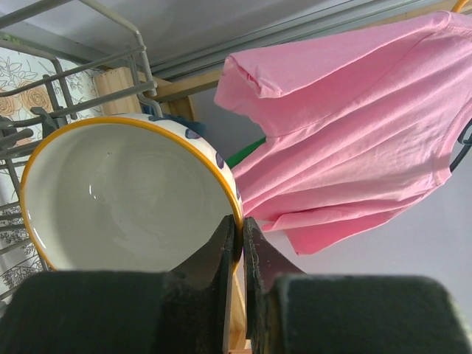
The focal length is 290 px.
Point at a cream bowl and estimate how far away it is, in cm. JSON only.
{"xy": [130, 192], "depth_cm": 17.0}
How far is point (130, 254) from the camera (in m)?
0.176
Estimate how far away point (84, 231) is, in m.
0.167
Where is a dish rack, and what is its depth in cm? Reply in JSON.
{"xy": [64, 116], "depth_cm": 20.8}
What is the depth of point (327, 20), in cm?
50.1
